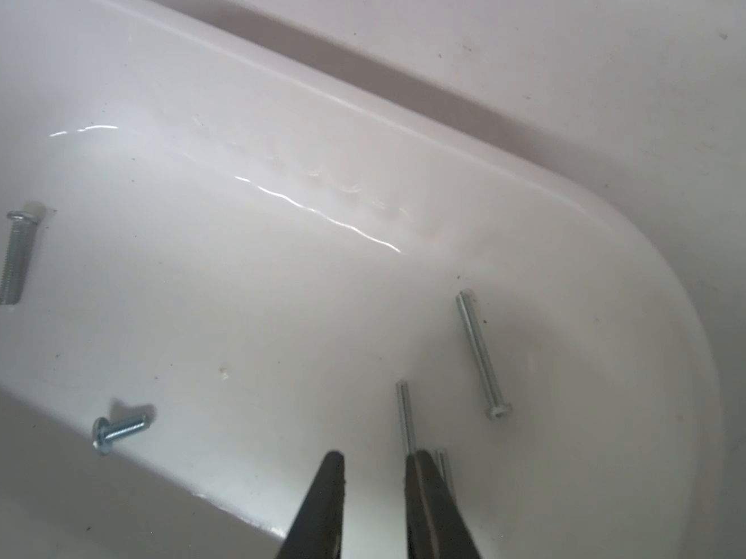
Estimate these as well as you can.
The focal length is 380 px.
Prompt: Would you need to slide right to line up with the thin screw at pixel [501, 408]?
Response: Yes

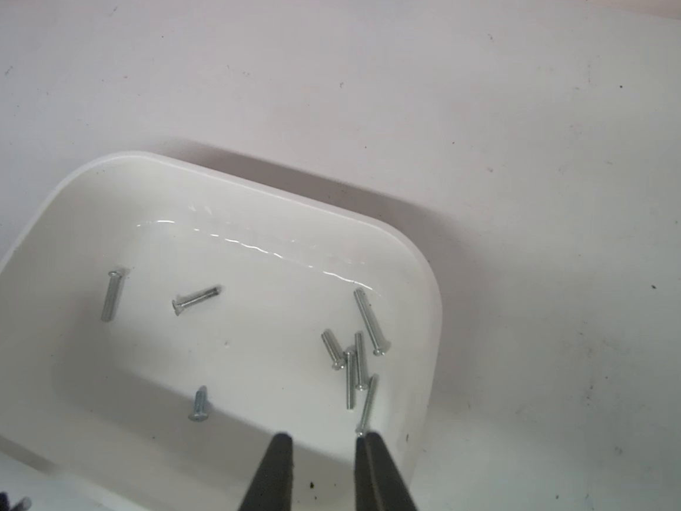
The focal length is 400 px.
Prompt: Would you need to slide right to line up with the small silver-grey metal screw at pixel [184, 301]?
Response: No

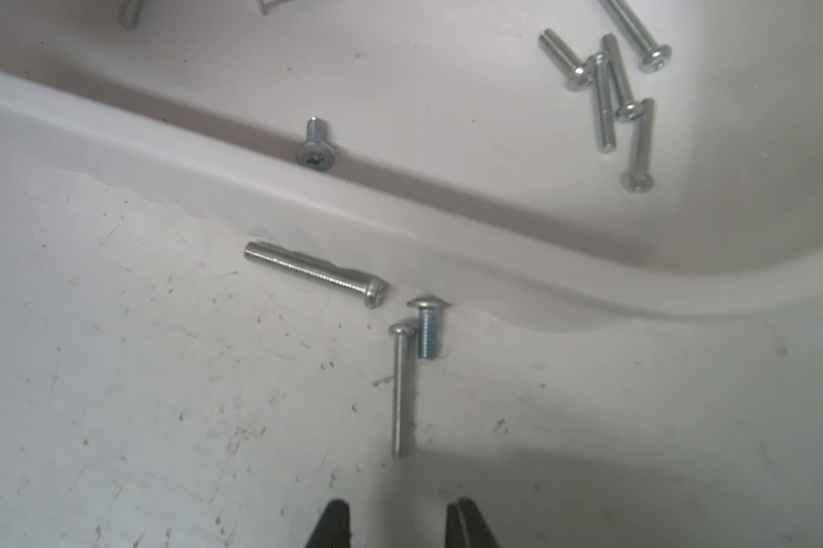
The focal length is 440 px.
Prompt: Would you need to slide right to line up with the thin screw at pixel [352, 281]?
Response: No

